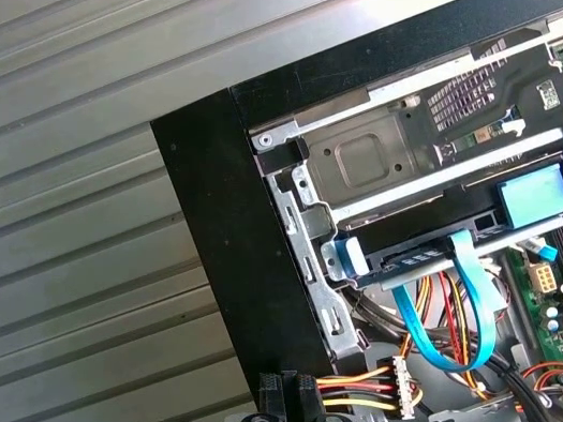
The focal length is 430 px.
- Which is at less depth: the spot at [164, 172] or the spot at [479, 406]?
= spot at [479, 406]
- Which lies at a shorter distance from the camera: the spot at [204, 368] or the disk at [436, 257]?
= disk at [436, 257]
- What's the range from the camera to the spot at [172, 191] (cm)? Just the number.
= 34.6
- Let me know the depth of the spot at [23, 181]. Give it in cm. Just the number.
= 34.8
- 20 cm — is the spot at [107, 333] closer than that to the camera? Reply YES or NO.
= NO
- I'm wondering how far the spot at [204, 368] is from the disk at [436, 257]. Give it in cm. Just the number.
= 23.0
